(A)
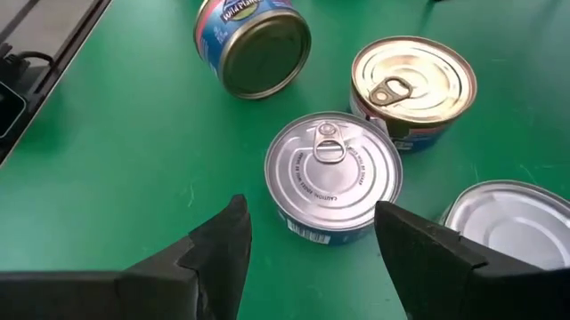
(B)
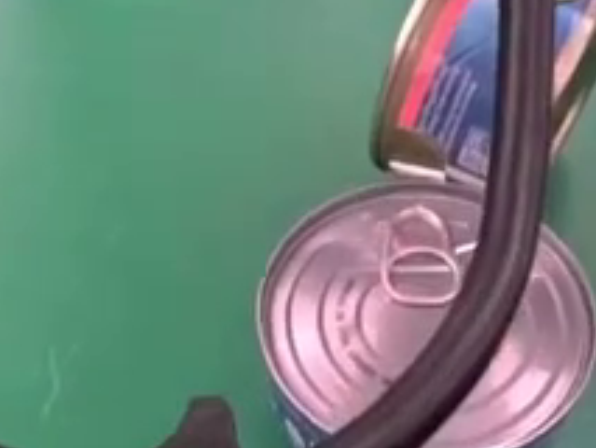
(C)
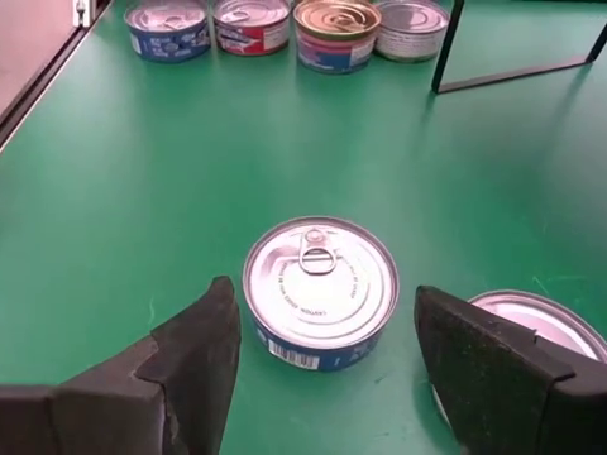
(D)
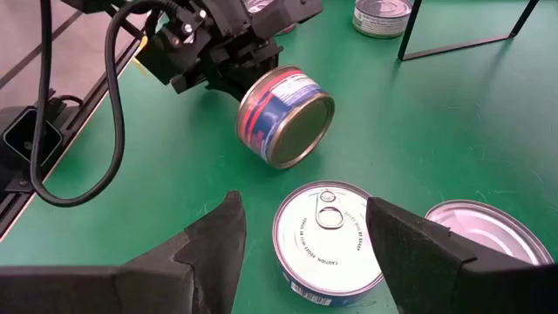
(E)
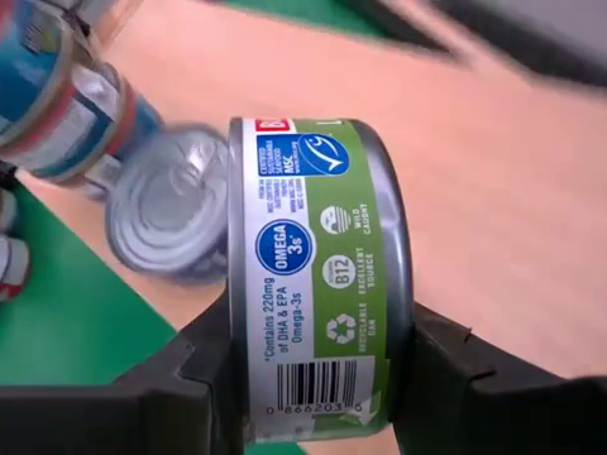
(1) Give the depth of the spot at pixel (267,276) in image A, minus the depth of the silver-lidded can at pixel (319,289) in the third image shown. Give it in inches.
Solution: -1.8 inches
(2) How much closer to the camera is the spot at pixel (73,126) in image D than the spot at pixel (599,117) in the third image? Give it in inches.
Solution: 2.9 inches
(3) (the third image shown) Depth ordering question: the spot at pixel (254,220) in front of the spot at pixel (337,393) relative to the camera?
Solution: no
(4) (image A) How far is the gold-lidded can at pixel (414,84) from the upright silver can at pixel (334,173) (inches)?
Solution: 3.5 inches
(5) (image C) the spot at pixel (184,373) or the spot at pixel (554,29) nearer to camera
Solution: the spot at pixel (184,373)
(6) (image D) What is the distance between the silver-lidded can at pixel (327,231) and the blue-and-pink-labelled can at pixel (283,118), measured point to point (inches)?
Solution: 3.5 inches
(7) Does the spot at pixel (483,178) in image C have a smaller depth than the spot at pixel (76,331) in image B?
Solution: no
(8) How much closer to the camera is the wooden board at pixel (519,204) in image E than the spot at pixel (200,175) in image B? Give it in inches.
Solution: 4.8 inches
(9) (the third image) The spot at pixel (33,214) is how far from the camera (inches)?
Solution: 11.6 inches
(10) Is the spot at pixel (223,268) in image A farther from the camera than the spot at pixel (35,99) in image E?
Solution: no
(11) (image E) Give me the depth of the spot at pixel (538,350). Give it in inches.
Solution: 6.4 inches
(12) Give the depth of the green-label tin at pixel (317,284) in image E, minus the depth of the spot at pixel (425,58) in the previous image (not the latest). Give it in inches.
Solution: -12.8 inches
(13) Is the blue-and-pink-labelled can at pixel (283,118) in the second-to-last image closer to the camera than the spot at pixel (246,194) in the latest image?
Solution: no
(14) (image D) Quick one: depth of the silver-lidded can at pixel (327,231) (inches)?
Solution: 8.0 inches
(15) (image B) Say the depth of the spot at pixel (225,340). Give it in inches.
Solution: 10.3 inches
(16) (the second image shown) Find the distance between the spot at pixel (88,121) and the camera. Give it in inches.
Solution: 12.8 inches
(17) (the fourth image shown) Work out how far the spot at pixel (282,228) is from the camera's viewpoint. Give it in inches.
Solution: 8.0 inches
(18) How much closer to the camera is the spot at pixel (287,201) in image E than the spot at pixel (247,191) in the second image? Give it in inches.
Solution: 8.8 inches
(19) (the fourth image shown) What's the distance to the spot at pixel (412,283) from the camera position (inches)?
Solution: 2.9 inches
